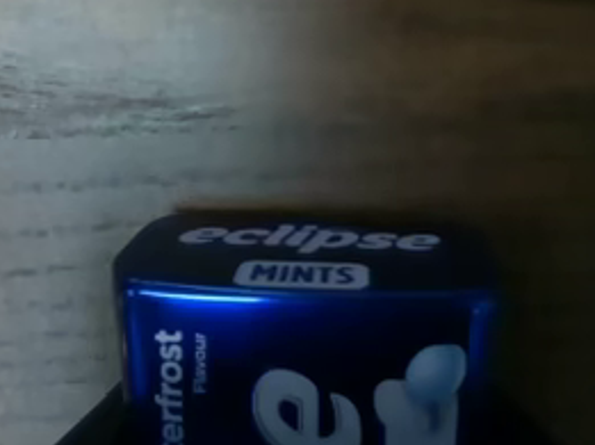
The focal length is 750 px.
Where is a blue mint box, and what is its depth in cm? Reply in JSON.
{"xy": [308, 320], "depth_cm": 7.4}
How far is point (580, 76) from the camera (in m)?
0.092
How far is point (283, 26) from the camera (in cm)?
9.0
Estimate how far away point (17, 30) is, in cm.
9.0
